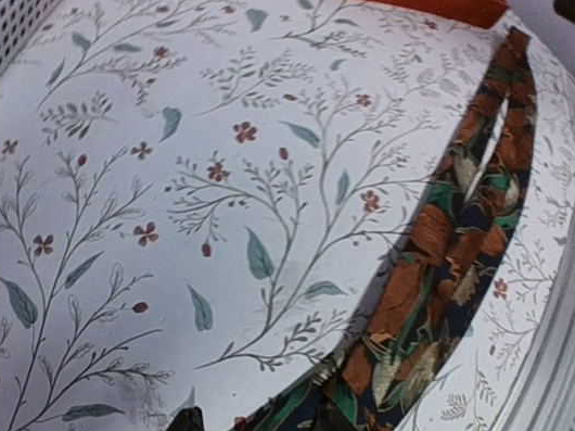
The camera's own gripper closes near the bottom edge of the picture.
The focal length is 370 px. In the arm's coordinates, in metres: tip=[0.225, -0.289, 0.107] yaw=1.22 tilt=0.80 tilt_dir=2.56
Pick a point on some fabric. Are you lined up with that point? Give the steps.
Fabric: at (459, 239)
Where the gripper would land if it went straight down: (217, 391)
Gap right in the image ≈ 0.170 m
Gap up in the image ≈ 0.094 m
Image right, in the arm's axes = (cos(yaw), sin(yaw)) = (cos(1.22), sin(1.22)) = (0.344, 0.939)
Image up, in the arm's axes = (-sin(yaw), cos(yaw)) = (-0.939, 0.344)
Move = gap right * image right + gap up * image up = 0.170 * (0.344, 0.939) + 0.094 * (-0.939, 0.344) = (-0.030, 0.192) m
Goal = tip + move = (0.225, -0.289) + (-0.030, 0.192) = (0.195, -0.097) m
Length of the move = sqrt((-0.030)^2 + 0.192^2) = 0.194 m
Lined up (within 0.02 m)? 0.194 >= 0.02, so no
